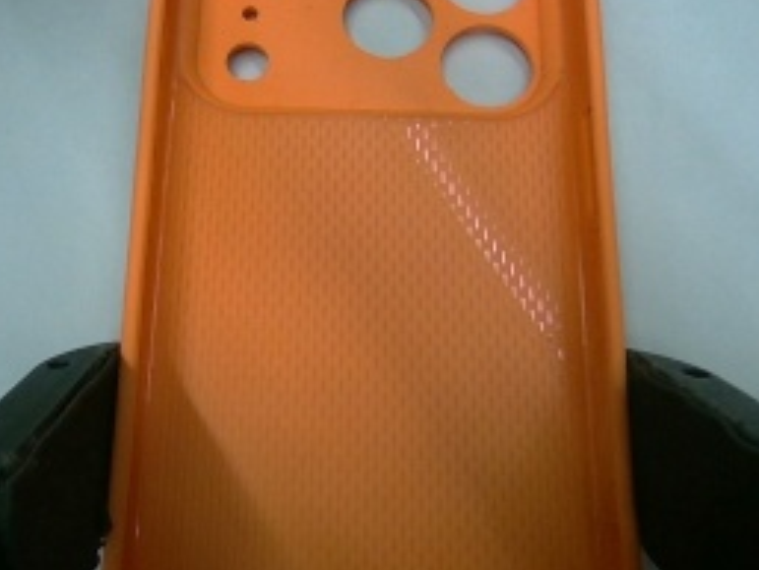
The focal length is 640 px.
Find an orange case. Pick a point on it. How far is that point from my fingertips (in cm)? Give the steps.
Where the fingertips would meet: pixel (351, 382), depth ≈ 11.2 cm
Orange case: pixel (373, 536), depth ≈ 8.6 cm
Forward = object depth - fingertip depth = 8.6 - 11.2 = -2.6 cm
Right of the fingertips ≈ 0.1 cm
Down from the fingertips ≈ 1.9 cm
Distance = √(forward² + right² + down²) = √((-2.6)² + 0.1² + 1.9²) = 3.2 cm
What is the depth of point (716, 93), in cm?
11.4
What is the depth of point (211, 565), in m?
0.086
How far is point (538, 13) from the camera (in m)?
0.102
